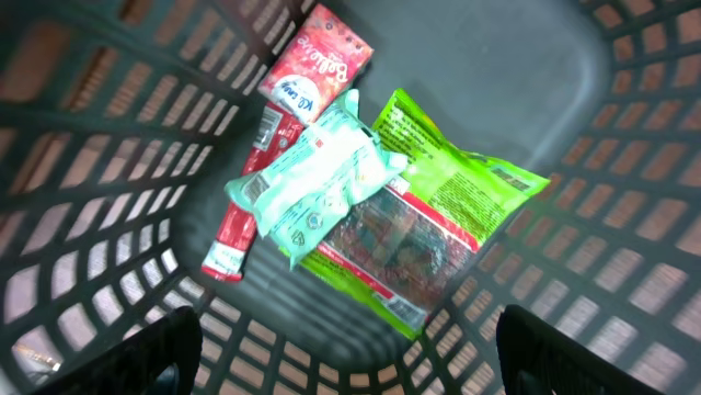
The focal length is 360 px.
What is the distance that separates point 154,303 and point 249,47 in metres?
0.178

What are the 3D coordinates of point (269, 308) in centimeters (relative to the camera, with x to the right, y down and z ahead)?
(-7.0, 9.5, 30.6)

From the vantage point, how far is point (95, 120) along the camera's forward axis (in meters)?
0.140

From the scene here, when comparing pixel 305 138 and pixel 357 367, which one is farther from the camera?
pixel 357 367

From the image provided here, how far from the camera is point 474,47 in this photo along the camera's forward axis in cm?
28.3

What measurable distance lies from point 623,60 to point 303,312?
0.324m

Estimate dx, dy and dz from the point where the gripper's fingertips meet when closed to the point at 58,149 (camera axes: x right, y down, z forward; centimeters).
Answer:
(-11.0, -5.2, 3.8)

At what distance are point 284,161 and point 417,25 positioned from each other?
0.150 metres

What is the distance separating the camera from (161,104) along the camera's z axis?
172mm

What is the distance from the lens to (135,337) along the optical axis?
74 millimetres

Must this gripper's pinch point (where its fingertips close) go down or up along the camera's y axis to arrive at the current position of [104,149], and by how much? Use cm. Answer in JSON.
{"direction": "up", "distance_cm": 5.5}

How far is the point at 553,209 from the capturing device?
263 millimetres

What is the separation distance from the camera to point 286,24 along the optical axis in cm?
23.2

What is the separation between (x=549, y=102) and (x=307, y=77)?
0.658 ft

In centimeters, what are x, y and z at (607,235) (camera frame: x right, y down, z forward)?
(15.6, 2.2, 21.5)

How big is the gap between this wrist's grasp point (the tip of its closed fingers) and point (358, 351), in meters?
0.246

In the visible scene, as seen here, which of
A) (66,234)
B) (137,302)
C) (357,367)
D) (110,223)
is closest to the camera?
(66,234)

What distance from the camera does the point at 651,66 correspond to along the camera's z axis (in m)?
0.247

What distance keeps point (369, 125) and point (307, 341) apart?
0.192m

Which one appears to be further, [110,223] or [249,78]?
[249,78]

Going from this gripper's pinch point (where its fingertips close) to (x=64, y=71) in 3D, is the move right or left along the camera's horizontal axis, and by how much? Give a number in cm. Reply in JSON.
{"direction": "left", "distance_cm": 9.2}

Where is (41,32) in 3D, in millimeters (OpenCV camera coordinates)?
(-88, -47, 100)

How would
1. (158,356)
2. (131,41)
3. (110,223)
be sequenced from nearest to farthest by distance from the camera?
(158,356) < (131,41) < (110,223)

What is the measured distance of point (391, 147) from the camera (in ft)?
0.905

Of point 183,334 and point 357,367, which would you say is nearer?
point 183,334

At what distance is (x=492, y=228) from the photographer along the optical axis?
0.294m
